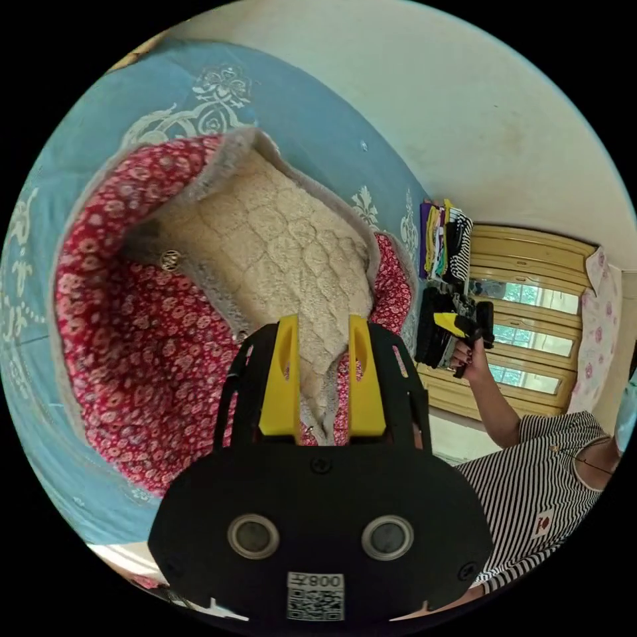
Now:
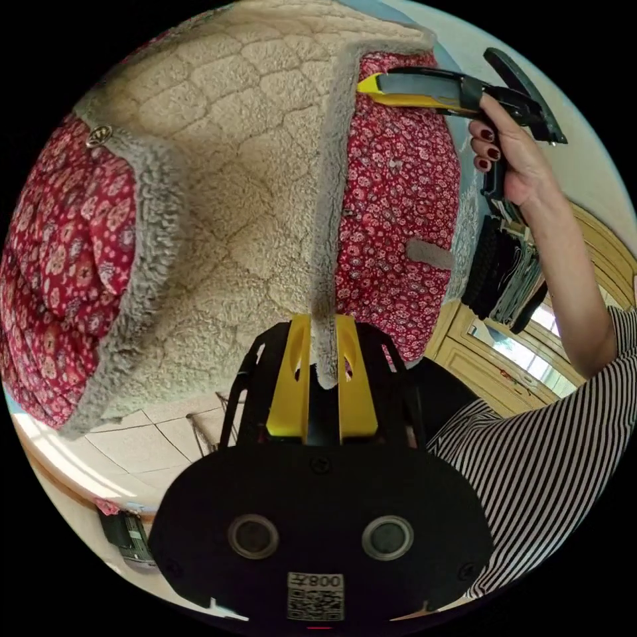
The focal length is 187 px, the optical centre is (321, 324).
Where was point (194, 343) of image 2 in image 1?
hidden
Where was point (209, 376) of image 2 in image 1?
hidden
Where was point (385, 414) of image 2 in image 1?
on the gripper
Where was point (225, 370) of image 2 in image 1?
hidden
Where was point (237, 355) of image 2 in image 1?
hidden
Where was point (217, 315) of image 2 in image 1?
hidden
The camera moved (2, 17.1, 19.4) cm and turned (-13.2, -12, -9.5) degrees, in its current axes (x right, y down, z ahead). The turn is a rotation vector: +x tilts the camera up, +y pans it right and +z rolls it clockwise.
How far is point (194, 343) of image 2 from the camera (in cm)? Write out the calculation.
Same point in image 1: hidden, so can't triangulate
Depth ≈ 12.6 cm
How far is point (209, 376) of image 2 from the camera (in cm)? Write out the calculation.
Same point in image 1: hidden, so can't triangulate
Depth ≈ 14.4 cm
